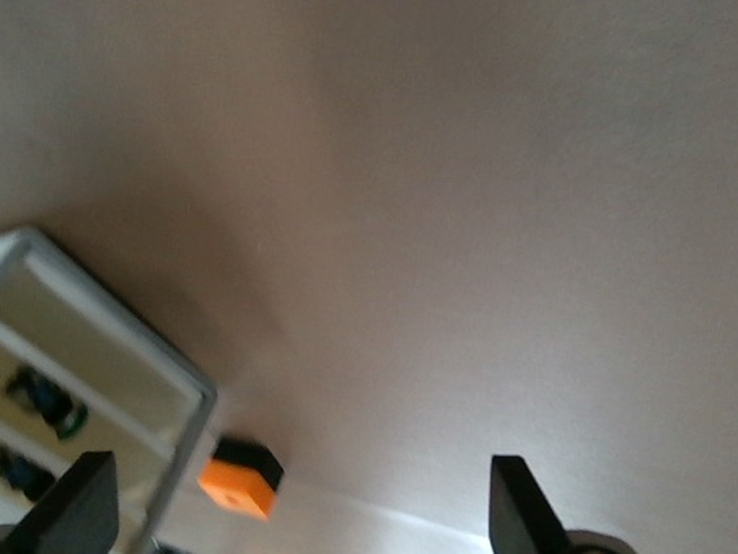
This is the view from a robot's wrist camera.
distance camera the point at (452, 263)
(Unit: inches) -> 16.5 in, roughly.
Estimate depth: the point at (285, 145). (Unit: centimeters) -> Around 38.0 cm.
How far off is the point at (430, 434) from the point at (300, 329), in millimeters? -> ~179 mm
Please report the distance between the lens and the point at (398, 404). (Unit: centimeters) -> Close to 59.9 cm.
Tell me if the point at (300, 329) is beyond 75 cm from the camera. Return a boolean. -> false
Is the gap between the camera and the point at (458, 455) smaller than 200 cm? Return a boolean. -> true
